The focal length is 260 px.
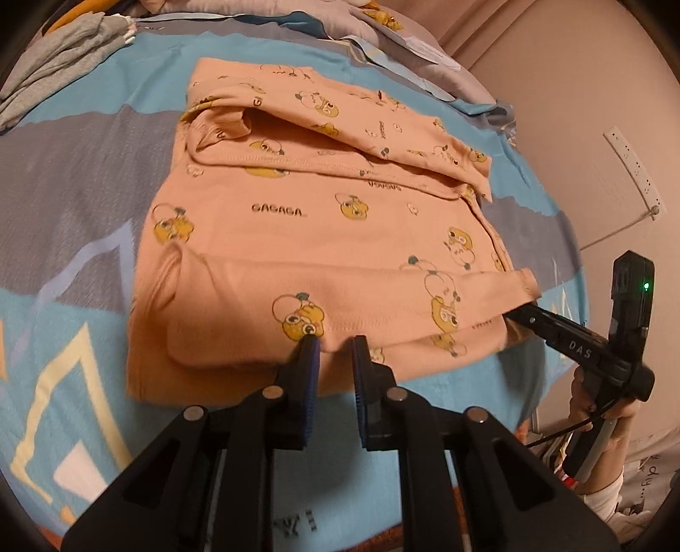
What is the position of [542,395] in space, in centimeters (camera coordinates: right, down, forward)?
(24.4, 14.2, 22.1)

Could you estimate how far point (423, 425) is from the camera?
6.2cm

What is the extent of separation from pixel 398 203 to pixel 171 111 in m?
0.205

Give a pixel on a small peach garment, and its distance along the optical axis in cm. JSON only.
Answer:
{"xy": [306, 237], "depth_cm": 15.0}

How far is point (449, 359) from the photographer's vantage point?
0.147 meters

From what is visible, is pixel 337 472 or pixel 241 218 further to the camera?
pixel 241 218

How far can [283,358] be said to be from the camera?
11.0 cm

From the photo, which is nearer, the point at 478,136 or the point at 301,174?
the point at 301,174

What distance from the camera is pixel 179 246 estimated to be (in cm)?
10.7

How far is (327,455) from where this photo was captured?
4.22 inches

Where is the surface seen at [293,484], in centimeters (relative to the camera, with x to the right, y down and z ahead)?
(-2.3, 9.9, 9.4)

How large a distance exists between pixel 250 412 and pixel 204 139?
0.160 m

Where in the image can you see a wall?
(595, 106)

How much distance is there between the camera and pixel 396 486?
114 mm

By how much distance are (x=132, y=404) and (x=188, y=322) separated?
0.161ft

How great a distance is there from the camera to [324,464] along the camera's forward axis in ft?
0.342

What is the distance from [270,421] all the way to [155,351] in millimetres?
64

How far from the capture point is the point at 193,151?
0.131m

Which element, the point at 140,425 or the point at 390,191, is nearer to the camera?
the point at 140,425
